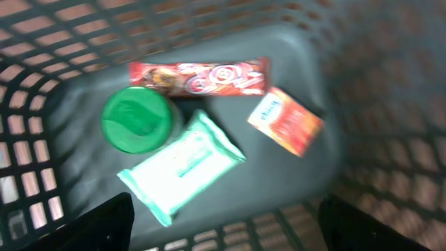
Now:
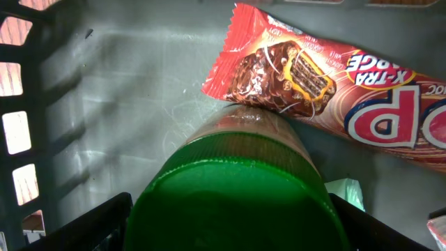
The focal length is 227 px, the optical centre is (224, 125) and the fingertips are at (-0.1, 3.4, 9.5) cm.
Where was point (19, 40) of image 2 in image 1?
[39, 106]
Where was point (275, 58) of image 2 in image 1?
[151, 75]
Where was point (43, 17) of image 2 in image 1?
[48, 94]
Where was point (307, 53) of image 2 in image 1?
[162, 70]
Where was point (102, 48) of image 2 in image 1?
[78, 101]
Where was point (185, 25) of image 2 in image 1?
[113, 78]
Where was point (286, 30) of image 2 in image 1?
[151, 65]
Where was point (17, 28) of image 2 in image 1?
[37, 102]
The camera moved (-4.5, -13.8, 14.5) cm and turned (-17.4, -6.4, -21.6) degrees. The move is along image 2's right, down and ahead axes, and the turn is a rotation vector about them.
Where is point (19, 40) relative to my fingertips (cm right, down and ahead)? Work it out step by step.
In image 1: (39, 106)
Lens distortion: small
With the camera's turn undone = (39, 106) rotated by (17.4, 6.4, 21.6) degrees = (92, -29)
Disparity in x = 92 - 19 = 73 px
Pixels from centre = 92 - 224 = -132 px
Depth = (focal length · move right - pixels from centre · move ahead) / disparity = (227 · (-4.5) - (-132) · 14.5) / 73 = (-1021.5 - (-1914)) / 73 = 892.5 / 73 = 12.2 cm
Right of the camera ≈ -11.2 cm
Down from the camera ≈ -4.7 cm
Offset = (right, down, depth) - fingertips = (-11.2, -4.7, 12.2) - (-0.1, 3.4, 9.5) = (-11.1, -8.1, 2.7) cm
Between the fingers? no
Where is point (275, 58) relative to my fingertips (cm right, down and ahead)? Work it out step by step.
In image 1: (151, 75)
Lens distortion: small
With the camera's turn undone = (151, 75) rotated by (17.4, 6.4, 21.6) degrees = (209, -24)
Disparity in y = -24 - 58 = -82 px
Pixels from centre = -24 - 125 = -149 px
Depth = (focal length · move down - pixels from centre · move ahead) / disparity = (227 · (-13.8) - (-149) · 14.5) / (-82) = (-3132.6 - (-2160.5)) / (-82) = -972.1 / (-82) = 11.9 cm
Right of the camera = (x - centre x) · depth / focal length = (275 - 224) · 11.9 / 227 = 2.7 cm
Down from the camera = (y - centre y) · depth / focal length = (58 - 125) · 11.9 / 227 = -3.5 cm
Offset = (right, down, depth) - fingertips = (2.7, -3.5, 11.9) - (-0.1, 3.4, 9.5) = (2.8, -6.9, 2.4) cm
Between the fingers? no
